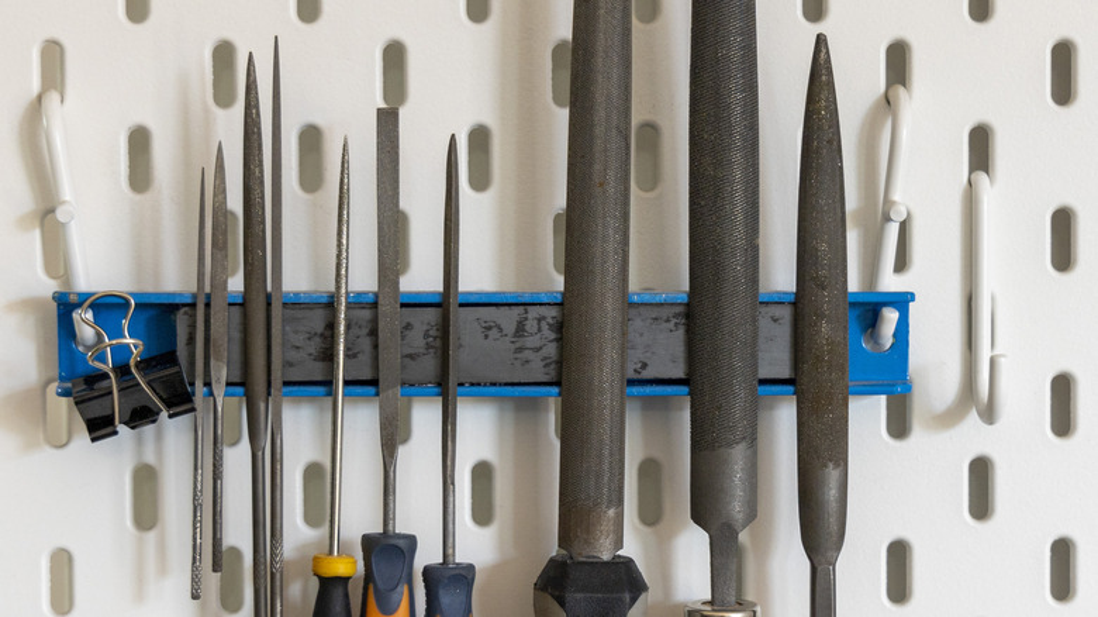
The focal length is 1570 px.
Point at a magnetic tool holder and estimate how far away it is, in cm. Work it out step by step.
Pixel: (483, 355)
Edge pixels: (61, 355), (905, 334)
Apparent size = √((905 - 61)² + (355 - 334)²) = 844 px
True size ≈ 19.8 cm
Distance from the camera = focal length · true size / apparent size = 1570 · 19.8 / 844 = 36.8 cm
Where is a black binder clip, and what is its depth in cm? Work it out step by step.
Pixel: (127, 382)
Edge pixels: (85, 302), (149, 423)
Apparent size = √((149 - 85)² + (423 - 302)²) = 137 px
True size ≈ 3.2 cm
Distance from the camera = focal length · true size / apparent size = 1570 · 3.2 / 137 = 36.7 cm
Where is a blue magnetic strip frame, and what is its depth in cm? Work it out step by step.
Pixel: (166, 306)
Edge pixels: (61, 327), (905, 341)
Apparent size = √((905 - 61)² + (341 - 327)²) = 844 px
True size ≈ 19.9 cm
Distance from the camera = focal length · true size / apparent size = 1570 · 19.9 / 844 = 37.0 cm
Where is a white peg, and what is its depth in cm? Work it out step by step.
Pixel: (891, 217)
Edge pixels: (880, 350), (900, 85)
Apparent size = √((900 - 880)² + (350 - 85)²) = 266 px
True size ≈ 6.3 cm
Distance from the camera = focal length · true size / apparent size = 1570 · 6.3 / 266 = 37.2 cm
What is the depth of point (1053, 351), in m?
0.382
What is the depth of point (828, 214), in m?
0.361
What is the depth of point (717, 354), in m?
0.362
